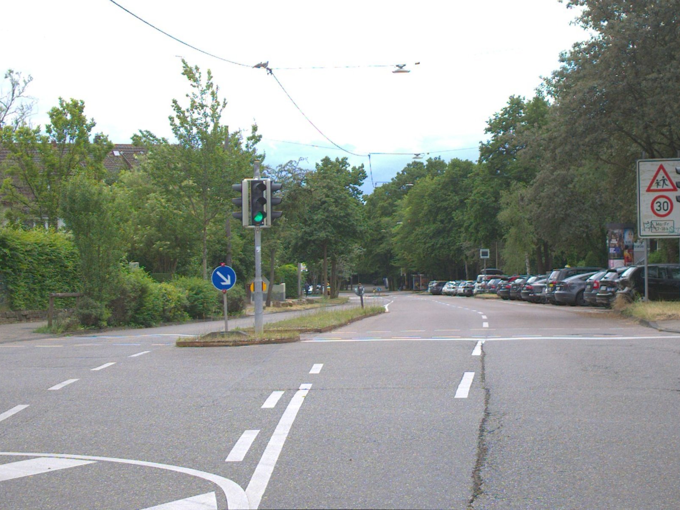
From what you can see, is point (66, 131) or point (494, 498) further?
point (66, 131)

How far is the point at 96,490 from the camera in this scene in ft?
28.6

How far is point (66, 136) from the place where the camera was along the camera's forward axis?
66.5m

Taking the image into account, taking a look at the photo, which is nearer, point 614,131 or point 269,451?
point 269,451

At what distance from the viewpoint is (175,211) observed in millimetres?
57848

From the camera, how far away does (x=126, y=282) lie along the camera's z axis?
35.5 meters

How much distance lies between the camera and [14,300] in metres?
38.4

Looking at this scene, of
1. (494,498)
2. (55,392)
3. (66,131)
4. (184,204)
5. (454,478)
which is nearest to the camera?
(494,498)

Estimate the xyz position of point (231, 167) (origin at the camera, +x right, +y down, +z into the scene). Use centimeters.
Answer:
(-358, -287, 4792)

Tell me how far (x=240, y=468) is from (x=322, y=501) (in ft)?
4.04

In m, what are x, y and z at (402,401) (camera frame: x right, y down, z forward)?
(0.57, 1.32, 13.19)

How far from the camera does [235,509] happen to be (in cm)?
798

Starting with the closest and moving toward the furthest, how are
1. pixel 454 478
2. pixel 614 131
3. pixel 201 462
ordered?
pixel 454 478, pixel 201 462, pixel 614 131

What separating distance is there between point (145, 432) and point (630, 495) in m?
4.42

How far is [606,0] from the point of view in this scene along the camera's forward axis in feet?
126

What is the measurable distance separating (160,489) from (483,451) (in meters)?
2.46

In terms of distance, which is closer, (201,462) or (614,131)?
(201,462)

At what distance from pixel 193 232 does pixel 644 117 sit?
57.8 feet

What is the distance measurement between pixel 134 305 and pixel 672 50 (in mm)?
14660

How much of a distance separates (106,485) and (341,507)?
1.63m

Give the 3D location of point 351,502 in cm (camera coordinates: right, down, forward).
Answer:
(7, 138, 817)

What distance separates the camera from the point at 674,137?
136 ft

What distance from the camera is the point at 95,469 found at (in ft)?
31.1
